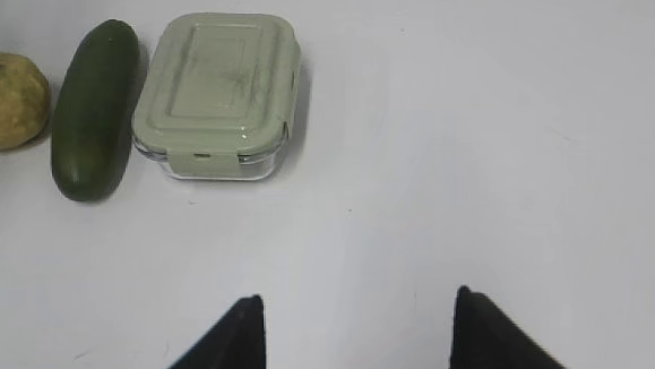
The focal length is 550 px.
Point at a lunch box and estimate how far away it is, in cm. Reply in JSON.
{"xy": [221, 92], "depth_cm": 38.3}
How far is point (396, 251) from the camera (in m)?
0.382
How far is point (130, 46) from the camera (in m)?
0.452
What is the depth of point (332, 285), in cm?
36.6
